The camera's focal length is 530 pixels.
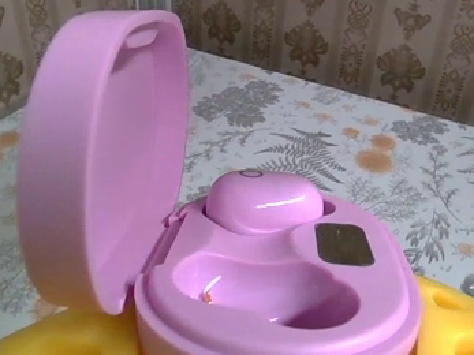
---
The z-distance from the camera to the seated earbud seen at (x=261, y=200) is 3.5in.
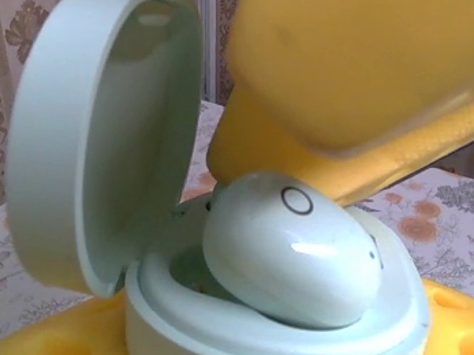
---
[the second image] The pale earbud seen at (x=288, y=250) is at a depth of 2.2in.
